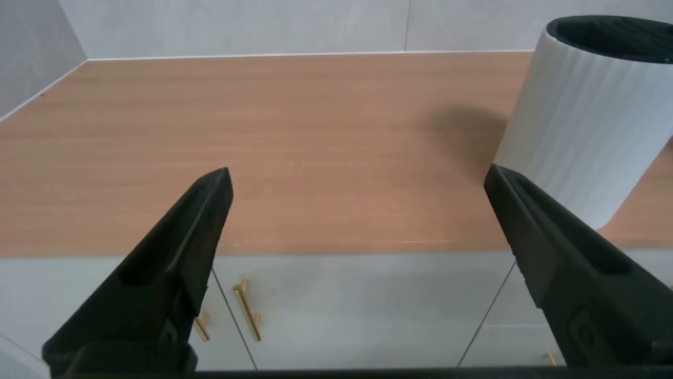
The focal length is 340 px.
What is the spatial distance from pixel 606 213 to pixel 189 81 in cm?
76.0

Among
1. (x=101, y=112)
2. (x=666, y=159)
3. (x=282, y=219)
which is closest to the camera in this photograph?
(x=282, y=219)

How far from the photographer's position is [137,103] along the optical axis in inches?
26.14

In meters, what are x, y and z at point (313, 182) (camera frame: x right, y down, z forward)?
(-0.026, -0.016, 0.475)

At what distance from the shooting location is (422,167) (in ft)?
1.635

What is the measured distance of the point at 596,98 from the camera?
316 mm

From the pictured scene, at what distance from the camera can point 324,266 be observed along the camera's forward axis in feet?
1.436

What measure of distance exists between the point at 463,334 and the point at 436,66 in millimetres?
572

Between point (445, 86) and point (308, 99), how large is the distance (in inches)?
11.24

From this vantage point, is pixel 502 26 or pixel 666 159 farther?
pixel 502 26

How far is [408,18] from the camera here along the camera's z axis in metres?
0.803

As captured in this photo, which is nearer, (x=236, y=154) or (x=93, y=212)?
(x=93, y=212)

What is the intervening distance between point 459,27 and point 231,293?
77.4cm

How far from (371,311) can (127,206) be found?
0.373 meters

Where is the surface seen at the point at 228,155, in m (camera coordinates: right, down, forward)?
(-0.158, -0.059, 0.526)

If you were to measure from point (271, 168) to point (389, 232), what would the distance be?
0.650ft

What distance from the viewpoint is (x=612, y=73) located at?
29.8 cm

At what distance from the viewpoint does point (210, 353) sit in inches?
24.88

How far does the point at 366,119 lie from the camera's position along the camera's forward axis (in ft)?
1.990

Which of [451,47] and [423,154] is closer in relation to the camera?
[423,154]

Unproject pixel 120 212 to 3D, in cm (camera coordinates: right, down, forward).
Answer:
(-27.0, 2.3, 43.8)

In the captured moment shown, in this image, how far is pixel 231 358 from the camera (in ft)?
2.156

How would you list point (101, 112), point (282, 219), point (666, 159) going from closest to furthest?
point (282, 219) → point (666, 159) → point (101, 112)
